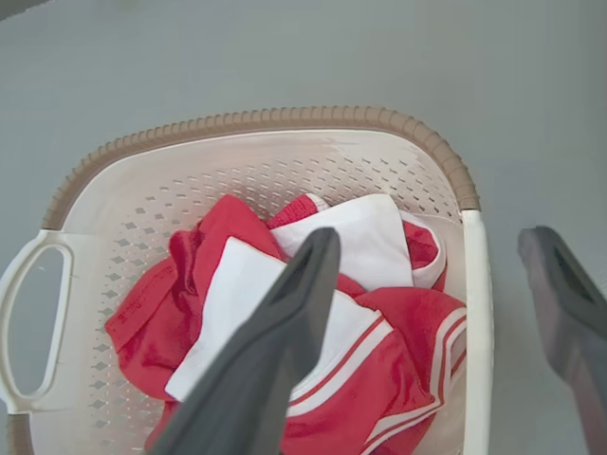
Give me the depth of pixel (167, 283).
~0.369 m

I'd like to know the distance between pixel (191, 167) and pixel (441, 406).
~0.226 m

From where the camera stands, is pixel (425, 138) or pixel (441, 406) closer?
Pixel (425, 138)

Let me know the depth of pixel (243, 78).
~0.472 m

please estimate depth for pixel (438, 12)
~0.371 m

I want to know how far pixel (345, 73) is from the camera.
~0.409 m

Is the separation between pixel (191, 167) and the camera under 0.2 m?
Nope

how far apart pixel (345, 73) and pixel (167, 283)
~0.225 m

